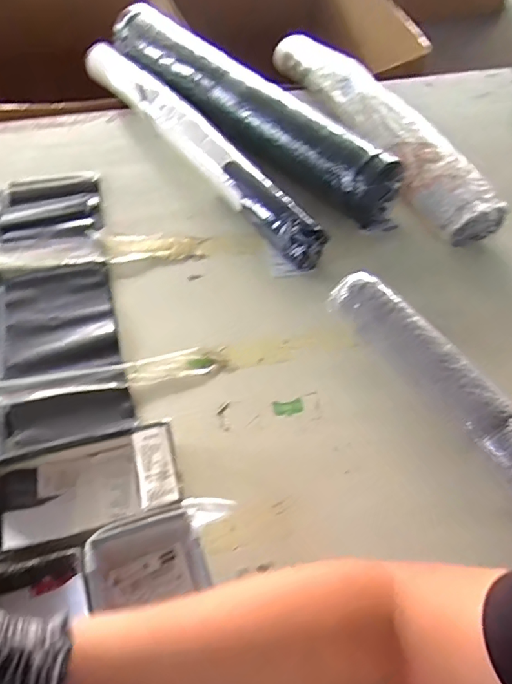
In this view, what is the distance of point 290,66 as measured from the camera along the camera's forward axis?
1.273 meters

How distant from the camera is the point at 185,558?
1.787ft

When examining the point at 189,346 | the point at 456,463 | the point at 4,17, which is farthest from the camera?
the point at 4,17

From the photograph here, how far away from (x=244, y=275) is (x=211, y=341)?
143 mm

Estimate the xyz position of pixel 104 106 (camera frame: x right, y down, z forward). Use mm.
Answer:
(-330, -513, 1084)

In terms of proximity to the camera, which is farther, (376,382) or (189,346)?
(189,346)

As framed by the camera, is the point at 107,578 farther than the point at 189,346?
No

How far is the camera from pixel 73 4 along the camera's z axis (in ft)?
4.901

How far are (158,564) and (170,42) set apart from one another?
1003mm

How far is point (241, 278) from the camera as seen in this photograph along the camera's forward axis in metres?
0.829

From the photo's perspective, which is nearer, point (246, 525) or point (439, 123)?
point (246, 525)

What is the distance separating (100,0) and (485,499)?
1713 mm

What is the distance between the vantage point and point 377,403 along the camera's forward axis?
664 millimetres

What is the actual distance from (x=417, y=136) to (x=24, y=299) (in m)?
0.810

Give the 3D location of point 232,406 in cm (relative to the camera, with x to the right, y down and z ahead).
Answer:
(-3.3, 9.1, 69.0)

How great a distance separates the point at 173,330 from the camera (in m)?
0.765

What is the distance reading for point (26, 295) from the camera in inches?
30.55

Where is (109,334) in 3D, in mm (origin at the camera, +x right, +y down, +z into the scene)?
(-217, -11, 732)

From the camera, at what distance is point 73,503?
57.4cm

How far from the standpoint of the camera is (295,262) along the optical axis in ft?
2.679

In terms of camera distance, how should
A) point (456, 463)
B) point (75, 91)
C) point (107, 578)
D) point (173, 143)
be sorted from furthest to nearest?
point (75, 91), point (173, 143), point (456, 463), point (107, 578)

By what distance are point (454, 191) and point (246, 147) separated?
409 mm

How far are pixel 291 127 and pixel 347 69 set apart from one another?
0.321m
